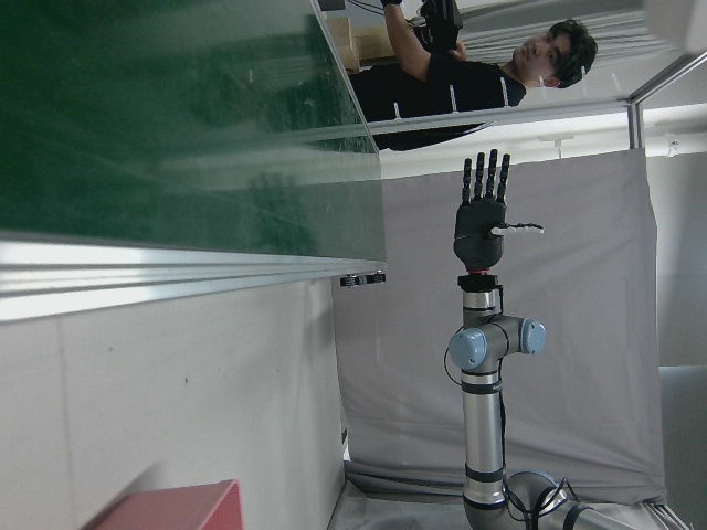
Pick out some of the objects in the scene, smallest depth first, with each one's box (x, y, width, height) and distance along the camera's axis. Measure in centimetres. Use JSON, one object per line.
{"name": "red box", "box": [95, 480, 149, 50], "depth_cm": 45.9}
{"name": "gray curtain", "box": [334, 150, 331, 354], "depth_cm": 147.1}

